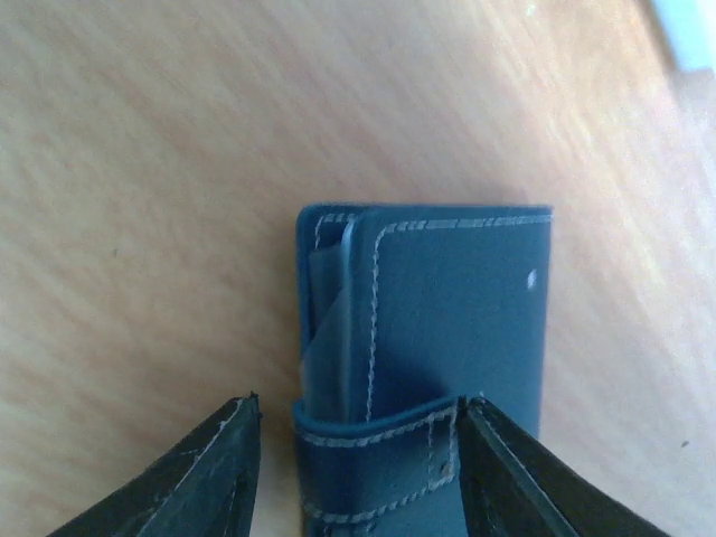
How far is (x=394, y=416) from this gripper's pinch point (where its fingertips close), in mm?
11

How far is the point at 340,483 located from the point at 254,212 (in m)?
0.057

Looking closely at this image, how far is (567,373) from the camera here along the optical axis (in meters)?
0.161

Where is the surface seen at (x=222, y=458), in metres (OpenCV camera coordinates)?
(-0.022, 0.033, 0.074)

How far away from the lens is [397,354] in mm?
86

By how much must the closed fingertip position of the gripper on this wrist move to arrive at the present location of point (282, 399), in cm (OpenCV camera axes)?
(-1.7, -0.3, 0.6)

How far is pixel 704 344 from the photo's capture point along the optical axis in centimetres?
22.6

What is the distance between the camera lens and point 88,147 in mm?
76

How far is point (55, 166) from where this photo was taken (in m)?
0.074

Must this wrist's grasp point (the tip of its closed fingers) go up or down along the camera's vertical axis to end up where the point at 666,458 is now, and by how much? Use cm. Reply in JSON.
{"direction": "down", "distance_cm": 6.1}

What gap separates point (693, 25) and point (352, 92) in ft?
0.434

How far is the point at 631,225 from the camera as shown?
17.6 cm

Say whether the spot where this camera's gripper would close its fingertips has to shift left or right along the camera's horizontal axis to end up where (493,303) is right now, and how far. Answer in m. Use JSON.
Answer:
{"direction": "right", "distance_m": 0.032}

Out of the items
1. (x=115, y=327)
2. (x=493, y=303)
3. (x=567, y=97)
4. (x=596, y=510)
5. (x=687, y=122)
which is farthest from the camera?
(x=687, y=122)

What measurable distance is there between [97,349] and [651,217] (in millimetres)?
204

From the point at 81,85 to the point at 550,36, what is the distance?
0.133m

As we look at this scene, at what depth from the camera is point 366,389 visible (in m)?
0.084

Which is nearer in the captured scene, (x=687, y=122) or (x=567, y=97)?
(x=567, y=97)

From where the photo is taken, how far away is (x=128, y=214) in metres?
0.081

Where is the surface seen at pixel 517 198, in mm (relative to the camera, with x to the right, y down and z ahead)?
(51, -21, 137)

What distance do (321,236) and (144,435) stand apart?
0.053 m

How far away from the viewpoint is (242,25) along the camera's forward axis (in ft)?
0.288

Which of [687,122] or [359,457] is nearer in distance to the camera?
[359,457]

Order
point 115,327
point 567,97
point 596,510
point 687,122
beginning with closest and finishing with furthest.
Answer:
1. point 596,510
2. point 115,327
3. point 567,97
4. point 687,122

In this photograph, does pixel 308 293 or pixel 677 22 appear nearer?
pixel 308 293

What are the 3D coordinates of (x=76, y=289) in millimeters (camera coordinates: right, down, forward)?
(-50, 4, 78)

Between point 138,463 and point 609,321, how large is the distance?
0.555 ft
